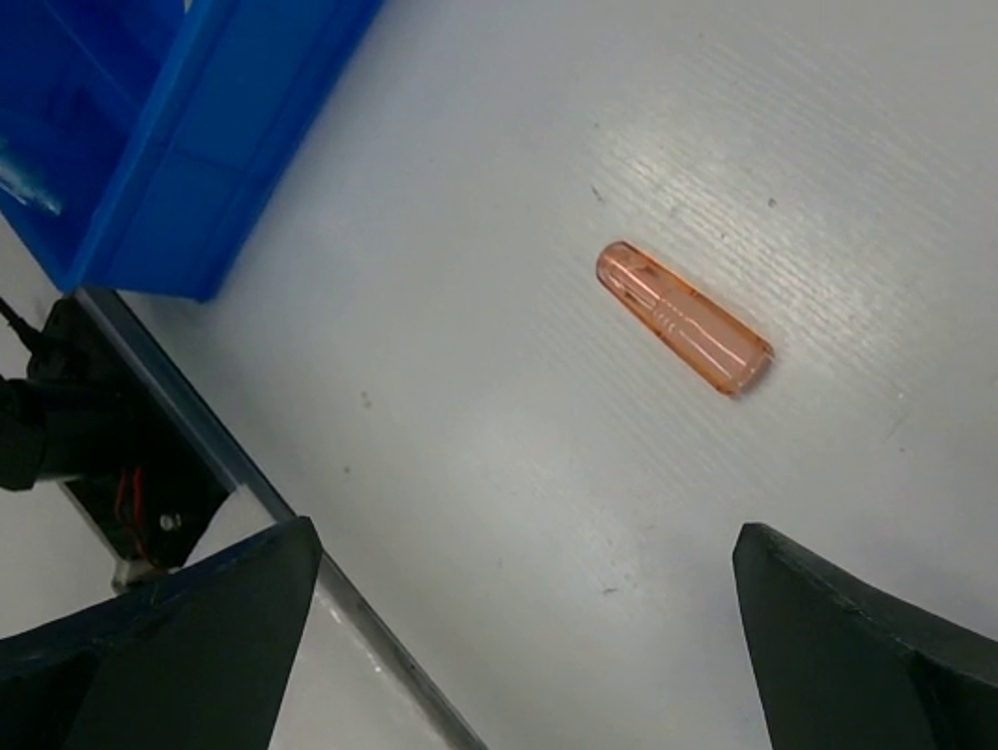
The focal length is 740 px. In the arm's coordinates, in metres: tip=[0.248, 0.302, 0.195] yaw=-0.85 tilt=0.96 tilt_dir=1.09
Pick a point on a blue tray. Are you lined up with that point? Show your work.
Blue tray: at (157, 113)
Spot straight below the gripper: (733, 487)
Offset right in the picture: about -0.239 m
Offset up in the picture: about 0.169 m
Picture right, in the arm's axes = (cos(yaw), sin(yaw)) = (cos(-0.85), sin(-0.85)) = (0.660, -0.751)
Picture up, in the arm's axes = (-sin(yaw), cos(yaw)) = (0.751, 0.660)
Move = offset right * picture right + offset up * picture up = -0.239 * (0.660, -0.751) + 0.169 * (0.751, 0.660) = (-0.031, 0.291) m
Target = tip + move = (0.248, 0.302) + (-0.031, 0.291) = (0.217, 0.593) m
Length of the move = sqrt((-0.031)^2 + 0.291^2) = 0.293 m
Lined up (within 0.02 m)? 0.293 >= 0.02, so no
